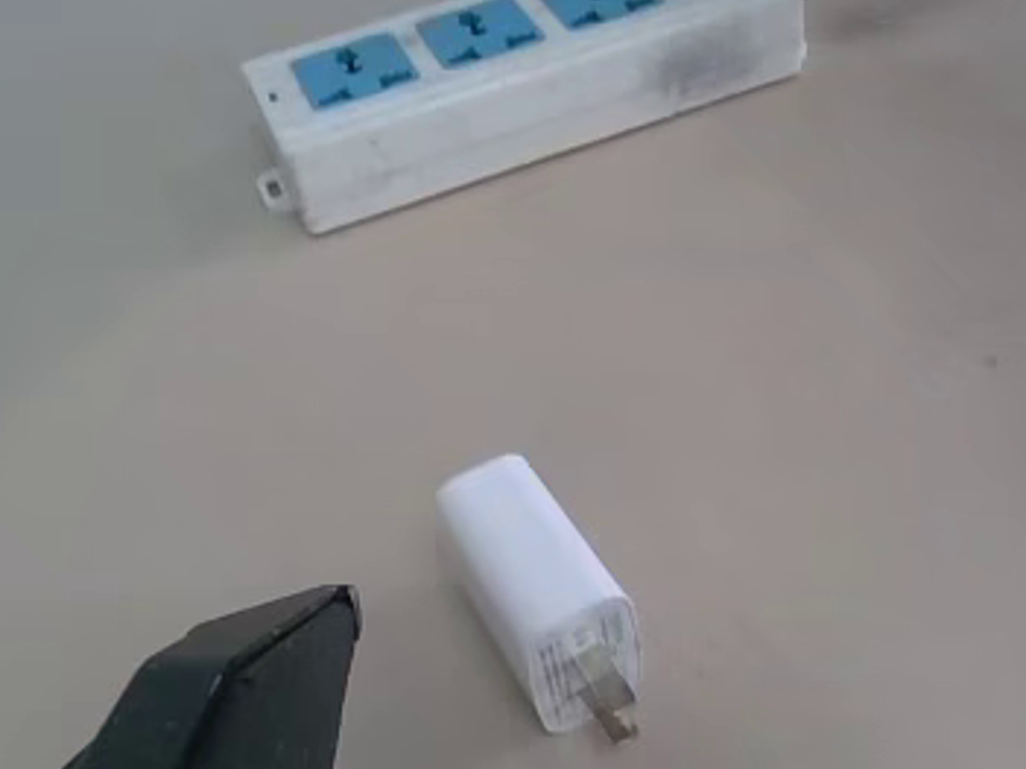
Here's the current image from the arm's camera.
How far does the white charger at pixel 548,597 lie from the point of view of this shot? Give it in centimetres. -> The z-distance from the camera to the white charger at pixel 548,597 is 21.4 cm.
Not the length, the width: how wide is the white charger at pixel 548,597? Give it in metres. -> The white charger at pixel 548,597 is roughly 0.025 m across.
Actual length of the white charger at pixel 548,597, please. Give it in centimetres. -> Tip to tip, the white charger at pixel 548,597 measures about 6.3 cm.
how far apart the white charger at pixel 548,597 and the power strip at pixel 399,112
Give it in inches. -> The actual distance between the white charger at pixel 548,597 and the power strip at pixel 399,112 is close to 7.1 in.
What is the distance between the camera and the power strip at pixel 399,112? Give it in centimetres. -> Measured from the camera, the power strip at pixel 399,112 is 32.5 cm away.
